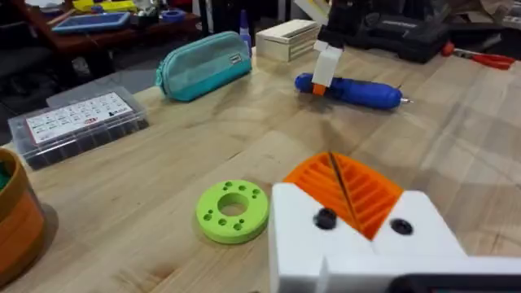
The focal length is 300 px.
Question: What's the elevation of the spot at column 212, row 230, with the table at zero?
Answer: About 2.0 cm

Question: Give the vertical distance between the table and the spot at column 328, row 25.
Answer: About 15.0 cm

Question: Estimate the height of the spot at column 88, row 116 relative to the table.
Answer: About 3.5 cm

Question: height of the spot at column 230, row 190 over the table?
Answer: About 2.1 cm

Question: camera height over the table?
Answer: About 29.6 cm

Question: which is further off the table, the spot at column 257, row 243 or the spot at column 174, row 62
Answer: The spot at column 174, row 62

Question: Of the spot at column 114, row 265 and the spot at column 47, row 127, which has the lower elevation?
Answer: The spot at column 114, row 265

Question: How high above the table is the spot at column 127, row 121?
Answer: About 2.4 cm

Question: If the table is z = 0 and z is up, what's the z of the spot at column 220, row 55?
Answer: About 5.6 cm

